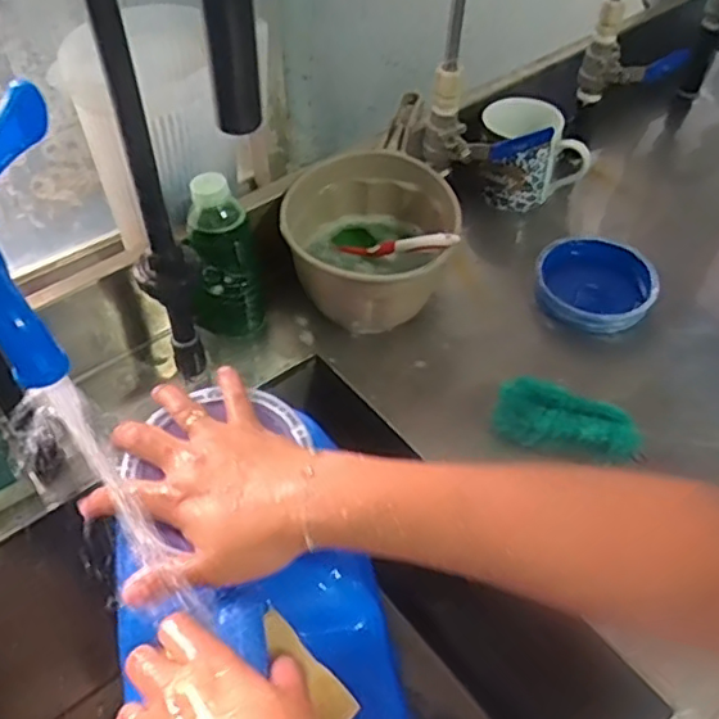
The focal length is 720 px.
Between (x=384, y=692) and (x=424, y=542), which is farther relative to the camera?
(x=384, y=692)

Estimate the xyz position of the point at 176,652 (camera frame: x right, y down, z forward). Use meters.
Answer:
(-0.094, 0.151, 0.370)

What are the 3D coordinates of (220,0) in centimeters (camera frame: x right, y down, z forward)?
(-5.1, -13.1, 26.3)

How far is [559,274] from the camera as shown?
81.6 centimetres

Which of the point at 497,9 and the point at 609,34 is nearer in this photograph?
the point at 609,34

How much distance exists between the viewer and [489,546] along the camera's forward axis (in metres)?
0.362

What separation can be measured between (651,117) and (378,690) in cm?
93.5

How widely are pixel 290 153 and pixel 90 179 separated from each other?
22.3 cm

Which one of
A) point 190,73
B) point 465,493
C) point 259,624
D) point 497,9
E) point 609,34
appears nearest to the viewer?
point 465,493

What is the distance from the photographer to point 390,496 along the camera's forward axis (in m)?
0.368

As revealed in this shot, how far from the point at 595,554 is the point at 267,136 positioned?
60.2 cm

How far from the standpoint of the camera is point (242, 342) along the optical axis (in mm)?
747

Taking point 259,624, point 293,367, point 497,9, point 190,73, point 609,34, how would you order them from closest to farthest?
point 259,624, point 190,73, point 293,367, point 609,34, point 497,9

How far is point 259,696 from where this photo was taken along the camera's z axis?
0.341 m

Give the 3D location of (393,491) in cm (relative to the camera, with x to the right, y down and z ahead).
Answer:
(1.7, 6.7, 36.9)

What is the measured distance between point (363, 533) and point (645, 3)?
1.056 m

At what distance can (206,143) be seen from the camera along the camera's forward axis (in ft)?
2.127

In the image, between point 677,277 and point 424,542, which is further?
point 677,277

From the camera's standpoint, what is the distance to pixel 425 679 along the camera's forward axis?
0.854m

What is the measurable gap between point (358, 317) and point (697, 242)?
580 millimetres

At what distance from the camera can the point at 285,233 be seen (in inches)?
26.61

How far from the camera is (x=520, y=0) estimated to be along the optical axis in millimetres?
1332

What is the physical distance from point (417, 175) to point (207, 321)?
266 mm
